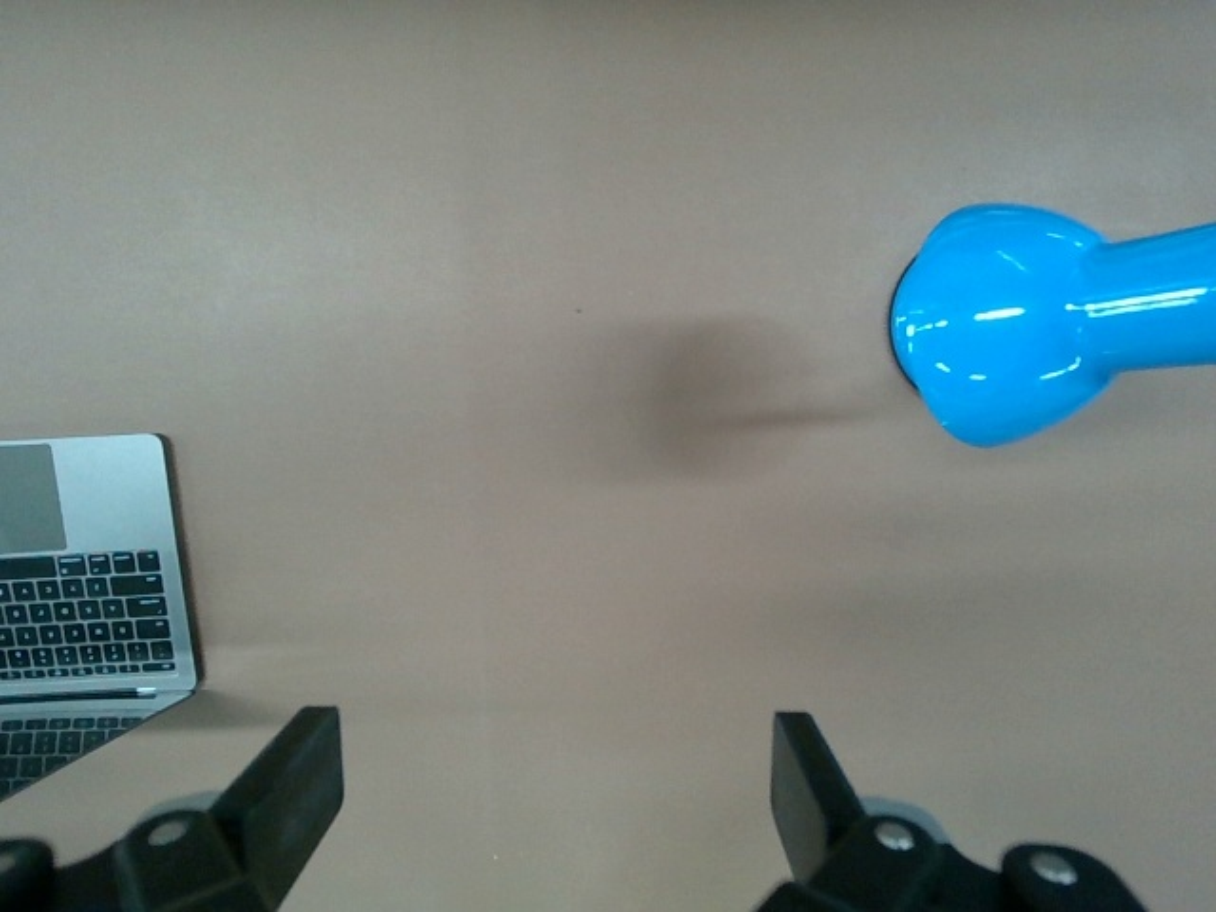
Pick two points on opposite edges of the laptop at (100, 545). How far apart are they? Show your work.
Physical size ≈ 22.7 cm
Edge pixels: (100, 437), (100, 745)
Size in pixels = 745 - 437 = 308 px
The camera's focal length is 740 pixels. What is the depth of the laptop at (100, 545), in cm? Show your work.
Depth = focal length * physical size / size in pixels = 740 * 22.7 / 308 = 54.5 cm
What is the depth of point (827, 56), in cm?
53.8
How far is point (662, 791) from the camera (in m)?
0.622
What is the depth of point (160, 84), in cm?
53.1
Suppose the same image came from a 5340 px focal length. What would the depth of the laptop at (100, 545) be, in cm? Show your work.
Depth = focal length * physical size / size in pixels = 5340 * 22.7 / 308 = 393.6 cm
